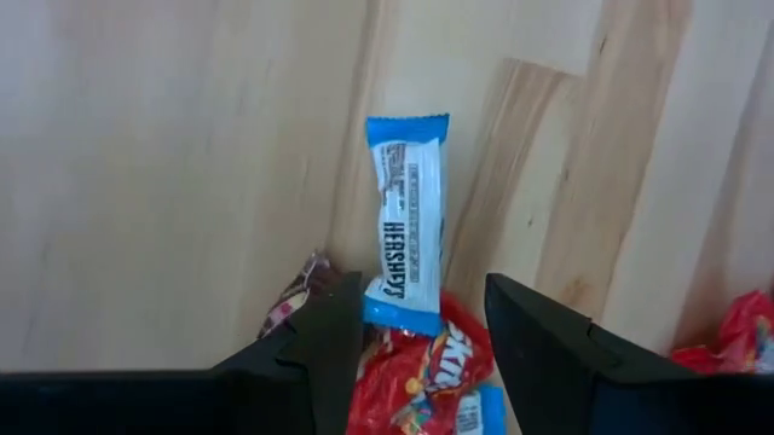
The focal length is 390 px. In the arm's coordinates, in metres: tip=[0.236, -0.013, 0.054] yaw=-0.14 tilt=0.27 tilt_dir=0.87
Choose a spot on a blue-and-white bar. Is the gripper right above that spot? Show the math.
Blue-and-white bar: at (405, 224)
Where the gripper would land: (399, 256)
Gap right in the image ≈ 0.003 m
Gap up in the image ≈ 0.013 m
Image right, in the arm's axes = (cos(yaw), sin(yaw)) = (cos(-0.14), sin(-0.14)) = (0.990, -0.140)
Image up, in the arm's axes = (-sin(yaw), cos(yaw)) = (0.140, 0.990)
Move = gap right · image right + gap up · image up = 0.003 · (0.990, -0.140) + 0.013 · (0.140, 0.990) = (0.005, 0.012) m
New position = tip + move = (0.236, -0.013) + (0.005, 0.012) = (0.241, -0.001) m
Distance to move = √(0.005² + 0.012²) = 0.013 m
Lined up (within 0.02 m)? 0.013 < 0.02, so yes
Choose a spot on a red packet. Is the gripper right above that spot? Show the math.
Red packet: at (416, 381)
Where the gripper would land: (399, 256)
Gap right in the image ≈ 0.007 m
Gap up in the image ≈ -0.051 m
Image right, in the arm's axes = (cos(yaw), sin(yaw)) = (cos(-0.14), sin(-0.14)) = (0.990, -0.140)
Image up, in the arm's axes = (-sin(yaw), cos(yaw)) = (0.140, 0.990)
Move = gap right · image right + gap up · image up = 0.007 · (0.990, -0.140) + (-0.051) · (0.140, 0.990) = (0.000, -0.051) m
New position = tip + move = (0.236, -0.013) + (0.000, -0.051) = (0.236, -0.064) m
Distance to move = √(0.000² + (-0.051)²) = 0.051 m
Lined up (within 0.02 m)? 0.051 ≥ 0.02, so no
